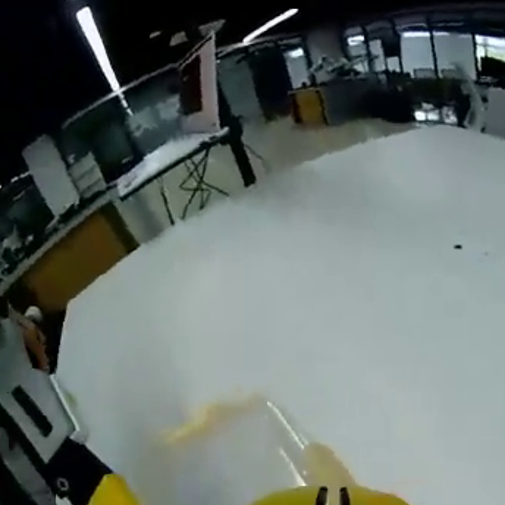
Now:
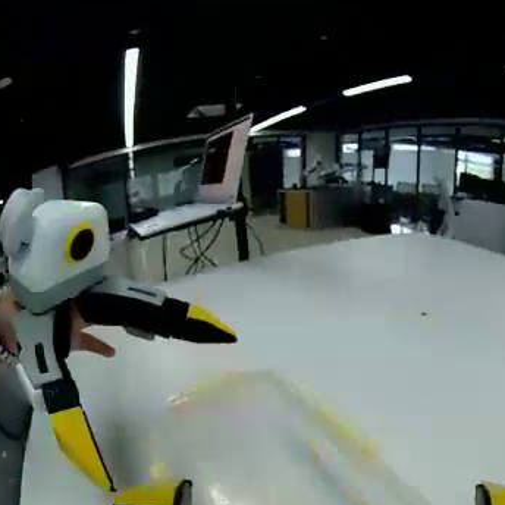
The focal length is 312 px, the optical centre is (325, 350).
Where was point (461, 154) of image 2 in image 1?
[479, 39]
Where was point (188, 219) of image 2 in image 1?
[170, 161]
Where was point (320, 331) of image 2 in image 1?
[332, 287]
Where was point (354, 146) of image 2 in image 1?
[360, 38]
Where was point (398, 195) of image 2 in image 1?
[417, 82]
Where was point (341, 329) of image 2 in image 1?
[357, 283]
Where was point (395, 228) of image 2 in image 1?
[419, 115]
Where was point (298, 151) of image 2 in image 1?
[301, 51]
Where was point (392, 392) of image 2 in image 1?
[418, 385]
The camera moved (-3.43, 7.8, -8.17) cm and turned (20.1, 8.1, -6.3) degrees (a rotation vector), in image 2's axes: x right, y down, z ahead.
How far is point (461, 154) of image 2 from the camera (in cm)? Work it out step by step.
In image 1: (479, 39)
Lens distortion: too large to triangulate
Estimated depth ≈ 415.3 cm
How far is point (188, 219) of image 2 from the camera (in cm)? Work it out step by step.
In image 1: (170, 161)
Lens distortion: too large to triangulate
Estimated depth ≈ 63.8 cm
